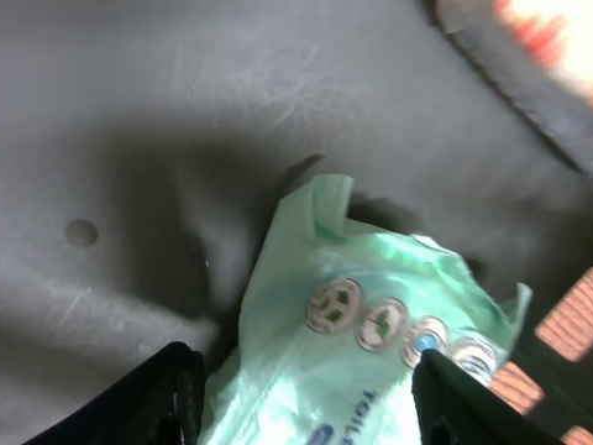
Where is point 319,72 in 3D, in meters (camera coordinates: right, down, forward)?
(0.005, -0.034, 0.090)

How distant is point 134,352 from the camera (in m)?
0.106

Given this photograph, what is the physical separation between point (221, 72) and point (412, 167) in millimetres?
53

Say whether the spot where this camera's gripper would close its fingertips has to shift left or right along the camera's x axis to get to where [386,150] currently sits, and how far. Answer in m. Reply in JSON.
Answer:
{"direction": "right", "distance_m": 0.021}

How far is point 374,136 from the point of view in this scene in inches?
3.88

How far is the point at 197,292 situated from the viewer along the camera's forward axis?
0.339 ft

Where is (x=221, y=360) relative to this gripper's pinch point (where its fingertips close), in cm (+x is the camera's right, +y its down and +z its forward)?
(-2.2, 0.5, 1.8)

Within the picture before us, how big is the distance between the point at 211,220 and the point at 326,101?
3.9 centimetres

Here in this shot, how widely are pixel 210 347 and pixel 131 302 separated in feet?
0.082

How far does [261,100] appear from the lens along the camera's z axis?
89mm

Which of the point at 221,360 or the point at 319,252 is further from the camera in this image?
the point at 221,360

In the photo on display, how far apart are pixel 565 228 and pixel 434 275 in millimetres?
51

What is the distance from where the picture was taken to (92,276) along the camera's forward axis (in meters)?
0.095

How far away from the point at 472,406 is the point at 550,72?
6.5 cm

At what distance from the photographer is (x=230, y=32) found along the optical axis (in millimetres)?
83

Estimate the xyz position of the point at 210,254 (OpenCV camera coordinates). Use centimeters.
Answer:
(-2.1, 0.8, 10.0)

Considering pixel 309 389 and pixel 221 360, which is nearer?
pixel 309 389

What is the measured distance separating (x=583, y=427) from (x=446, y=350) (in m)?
0.039

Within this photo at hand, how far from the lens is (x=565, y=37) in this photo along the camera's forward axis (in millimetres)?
72

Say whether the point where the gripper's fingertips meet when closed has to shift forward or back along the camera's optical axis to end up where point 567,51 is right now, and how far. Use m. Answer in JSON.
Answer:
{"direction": "back", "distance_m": 0.022}

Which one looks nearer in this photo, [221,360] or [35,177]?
[35,177]

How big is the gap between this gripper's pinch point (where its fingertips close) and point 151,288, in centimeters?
4.1

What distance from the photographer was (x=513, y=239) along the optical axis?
4.73 inches

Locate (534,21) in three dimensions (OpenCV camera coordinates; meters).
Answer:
(0.043, -0.036, 0.071)

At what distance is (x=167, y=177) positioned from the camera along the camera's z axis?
3.59 inches
